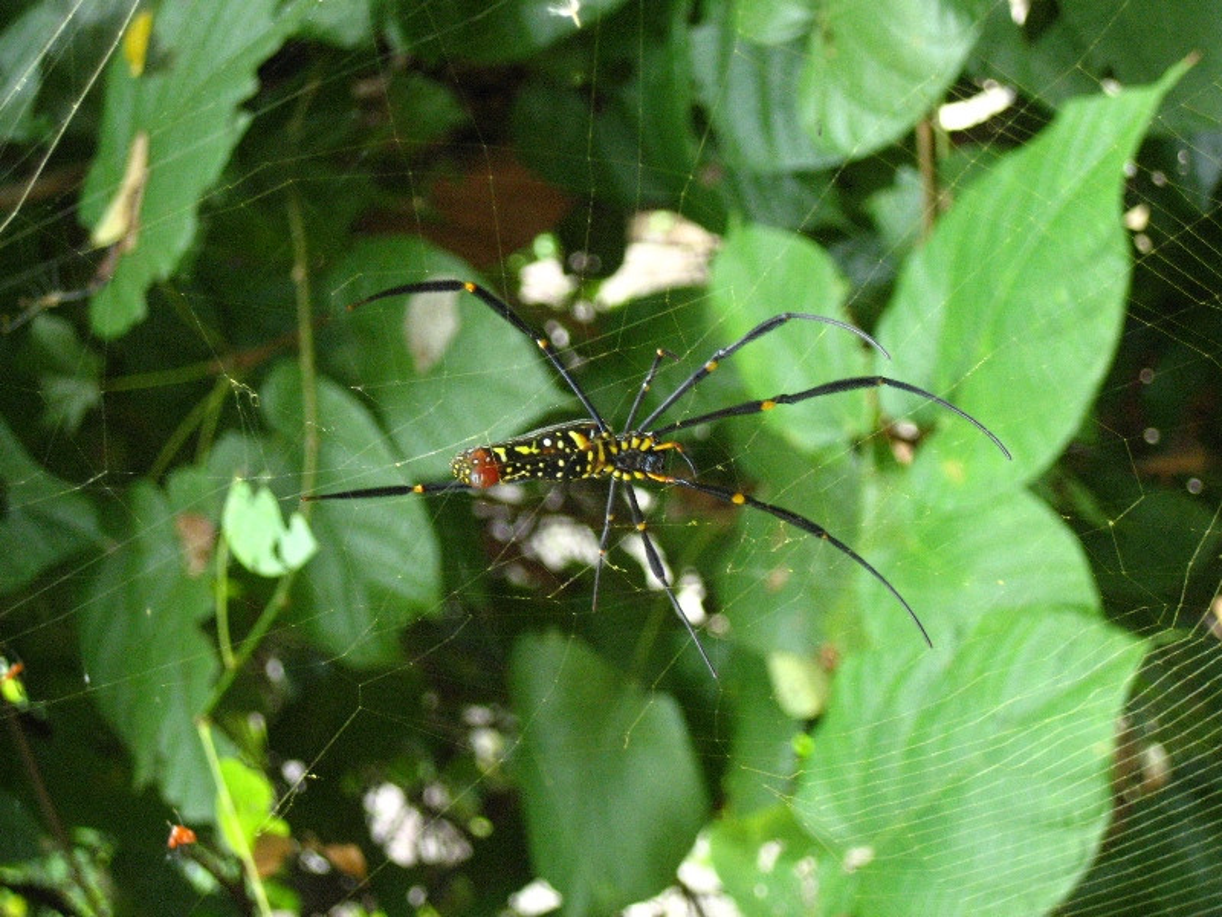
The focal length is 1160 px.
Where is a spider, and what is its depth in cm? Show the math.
Pixel: (636, 445)
Endpoints: (312, 494), (1008, 457)
Apparent size = sqrt((1008 - 312)^2 + (494 - 457)^2) = 697 px
Actual size: about 13.6 cm
Depth = focal length * actual size / apparent size = 1160 * 13.6 / 697 = 22.6 cm
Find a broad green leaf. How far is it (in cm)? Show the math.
Pixel: (1019, 297)
Endpoints: (934, 492), (1105, 98)
Apparent size = sqrt((1105 - 934)^2 + (492 - 98)^2) = 430 px
Actual size: about 8.1 cm
Depth = focal length * actual size / apparent size = 1160 * 8.1 / 430 = 21.9 cm
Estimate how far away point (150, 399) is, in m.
0.253
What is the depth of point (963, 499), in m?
0.228
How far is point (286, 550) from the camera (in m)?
0.237
